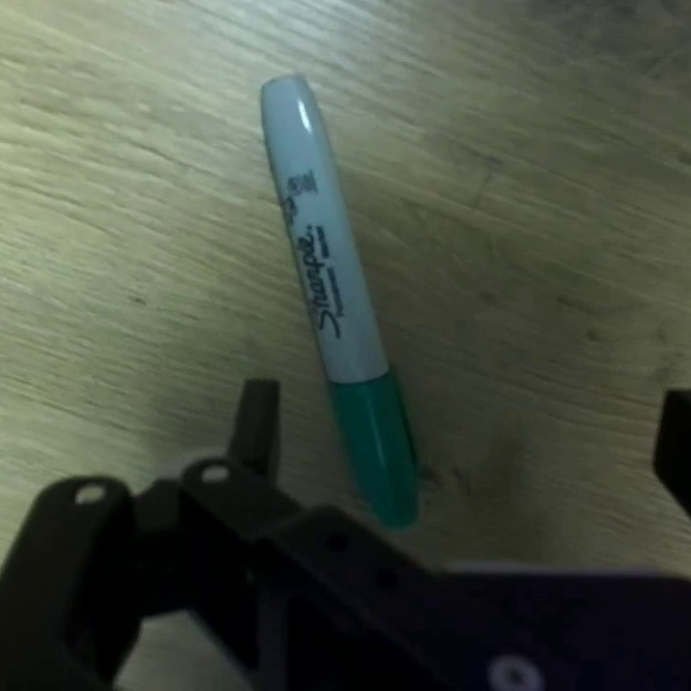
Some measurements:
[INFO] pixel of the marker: (331, 267)
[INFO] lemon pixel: No lemon visible
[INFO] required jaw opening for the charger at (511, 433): Charger not visible
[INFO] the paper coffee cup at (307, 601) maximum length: No paper coffee cup visible
